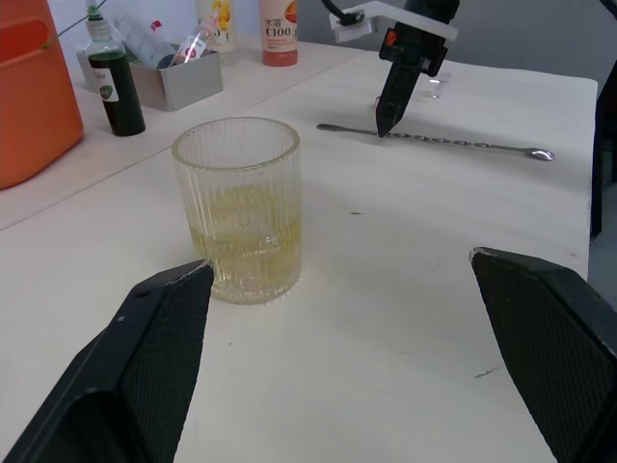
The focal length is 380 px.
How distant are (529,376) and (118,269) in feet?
0.844

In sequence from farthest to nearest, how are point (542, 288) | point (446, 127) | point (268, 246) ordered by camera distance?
point (446, 127)
point (268, 246)
point (542, 288)

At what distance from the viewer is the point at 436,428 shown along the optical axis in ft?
0.562

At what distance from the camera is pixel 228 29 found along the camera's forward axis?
2.038 feet

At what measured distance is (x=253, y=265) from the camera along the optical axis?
219 mm

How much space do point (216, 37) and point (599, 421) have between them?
68.8cm

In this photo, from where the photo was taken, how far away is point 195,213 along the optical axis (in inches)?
8.25

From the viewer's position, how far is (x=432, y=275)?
0.252 meters

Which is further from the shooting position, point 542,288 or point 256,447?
point 256,447

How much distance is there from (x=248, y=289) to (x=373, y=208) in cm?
13.6

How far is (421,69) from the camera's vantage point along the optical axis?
371 millimetres

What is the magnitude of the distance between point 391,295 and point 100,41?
384 millimetres

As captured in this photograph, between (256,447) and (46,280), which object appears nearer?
(256,447)

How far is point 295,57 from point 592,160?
1.569ft

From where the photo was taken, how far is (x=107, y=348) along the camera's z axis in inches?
2.44

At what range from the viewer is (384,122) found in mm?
396

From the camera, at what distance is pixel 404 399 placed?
0.183m

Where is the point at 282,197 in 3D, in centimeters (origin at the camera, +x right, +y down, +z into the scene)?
(-1.3, -1.8, 20.3)

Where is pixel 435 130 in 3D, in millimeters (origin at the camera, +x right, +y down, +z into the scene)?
(148, -116, 438)

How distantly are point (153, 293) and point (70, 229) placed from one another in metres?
0.279

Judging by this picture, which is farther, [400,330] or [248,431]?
[400,330]

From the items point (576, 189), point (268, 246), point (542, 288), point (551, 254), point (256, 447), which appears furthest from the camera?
point (576, 189)

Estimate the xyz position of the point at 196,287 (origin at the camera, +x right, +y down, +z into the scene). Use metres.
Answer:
(-0.026, 0.013, 0.089)
